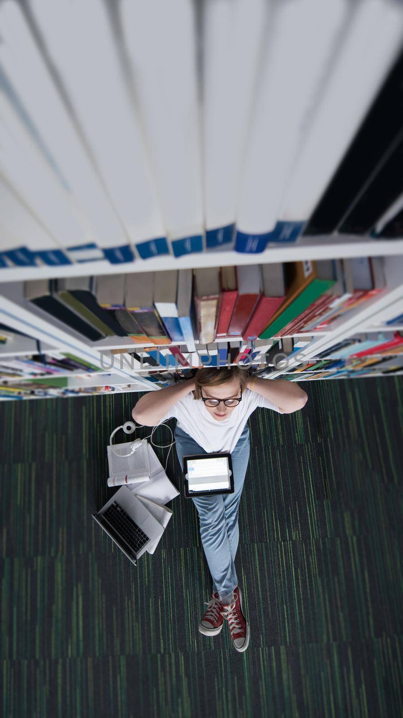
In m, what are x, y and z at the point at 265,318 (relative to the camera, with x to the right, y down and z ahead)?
(0.17, -0.10, 0.90)

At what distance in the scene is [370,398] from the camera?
91.8 inches

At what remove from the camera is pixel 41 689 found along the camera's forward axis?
6.49 ft

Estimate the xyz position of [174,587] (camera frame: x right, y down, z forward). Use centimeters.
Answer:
(-16, 138, 208)

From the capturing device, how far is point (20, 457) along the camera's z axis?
2.30 meters

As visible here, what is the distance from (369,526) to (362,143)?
2.34 m

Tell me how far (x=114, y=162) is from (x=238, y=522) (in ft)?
7.23

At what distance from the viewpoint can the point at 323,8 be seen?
0.87ft

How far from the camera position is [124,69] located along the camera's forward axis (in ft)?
1.02

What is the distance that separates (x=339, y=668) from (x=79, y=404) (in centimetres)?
221

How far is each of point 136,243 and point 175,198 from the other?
0.12 meters

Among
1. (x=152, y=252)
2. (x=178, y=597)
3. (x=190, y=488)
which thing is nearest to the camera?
(x=152, y=252)

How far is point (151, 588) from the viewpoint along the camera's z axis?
2.08 m

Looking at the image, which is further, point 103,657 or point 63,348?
point 103,657

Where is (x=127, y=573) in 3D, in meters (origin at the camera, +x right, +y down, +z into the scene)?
(-0.45, 1.30, 2.11)

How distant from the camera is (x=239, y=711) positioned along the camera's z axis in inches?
74.9

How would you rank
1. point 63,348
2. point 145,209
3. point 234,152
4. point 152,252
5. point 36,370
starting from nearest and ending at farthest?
point 234,152
point 145,209
point 152,252
point 63,348
point 36,370

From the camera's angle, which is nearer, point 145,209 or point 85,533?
point 145,209

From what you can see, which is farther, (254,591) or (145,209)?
(254,591)

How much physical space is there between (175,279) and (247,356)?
2.58ft

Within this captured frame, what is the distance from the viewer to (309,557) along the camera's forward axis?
213 cm

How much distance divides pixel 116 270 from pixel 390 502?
2326 millimetres

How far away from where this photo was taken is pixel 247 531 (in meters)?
2.17
